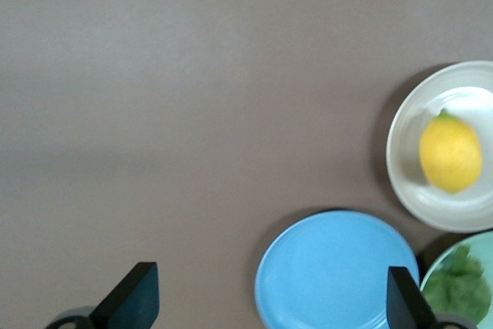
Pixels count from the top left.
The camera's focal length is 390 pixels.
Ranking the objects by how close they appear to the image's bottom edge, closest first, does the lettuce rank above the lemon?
yes

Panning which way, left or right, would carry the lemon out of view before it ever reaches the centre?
left

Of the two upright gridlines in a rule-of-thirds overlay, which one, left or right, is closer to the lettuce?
right

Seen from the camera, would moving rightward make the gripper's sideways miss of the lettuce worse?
no

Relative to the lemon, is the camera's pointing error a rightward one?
no

